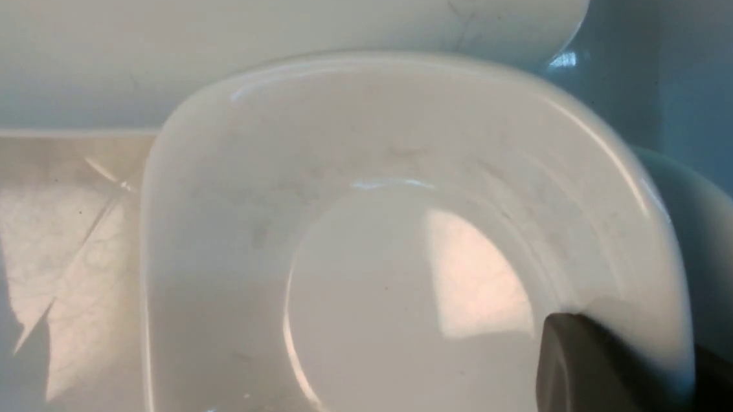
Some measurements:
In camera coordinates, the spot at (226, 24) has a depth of 18.0 cm.
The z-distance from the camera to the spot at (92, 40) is 17.8 cm.
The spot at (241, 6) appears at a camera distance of 18.1 cm.
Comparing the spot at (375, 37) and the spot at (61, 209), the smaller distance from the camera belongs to the spot at (375, 37).
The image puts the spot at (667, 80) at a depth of 22.6 cm.
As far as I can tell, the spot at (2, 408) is 23.8 cm from the camera.
